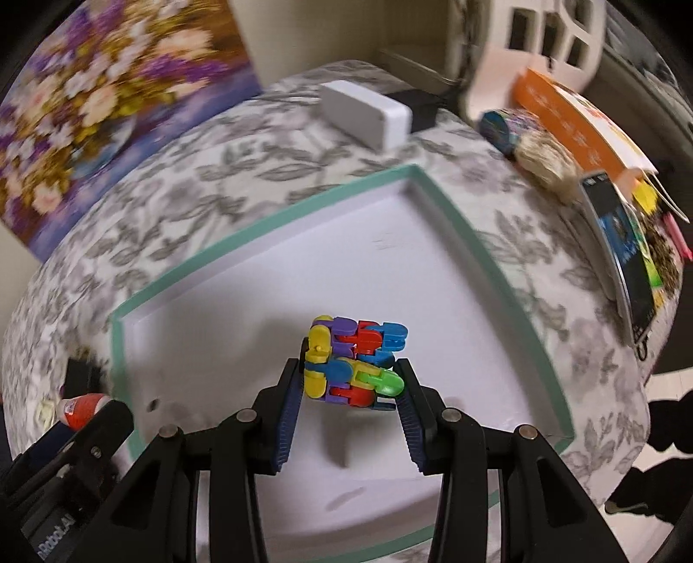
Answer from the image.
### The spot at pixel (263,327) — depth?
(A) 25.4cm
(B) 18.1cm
(B) 18.1cm

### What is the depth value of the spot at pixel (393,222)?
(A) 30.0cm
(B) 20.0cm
(B) 20.0cm

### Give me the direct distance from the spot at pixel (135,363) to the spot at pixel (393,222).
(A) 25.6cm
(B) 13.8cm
(A) 25.6cm

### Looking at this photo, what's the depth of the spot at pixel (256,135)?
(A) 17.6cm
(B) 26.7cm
(B) 26.7cm

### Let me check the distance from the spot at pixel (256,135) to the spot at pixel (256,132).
0.8cm

